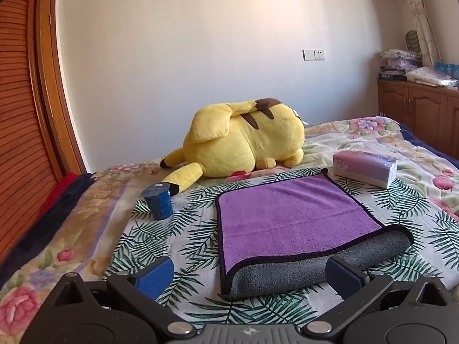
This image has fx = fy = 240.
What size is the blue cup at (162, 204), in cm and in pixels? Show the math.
Real size ≈ 8.3 cm
Endpoints: (152, 184), (169, 217)
Apparent size = √((169 − 152)² + (217 − 184)²) = 37 px
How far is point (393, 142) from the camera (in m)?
0.820
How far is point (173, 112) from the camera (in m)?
1.533
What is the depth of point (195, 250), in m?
0.395
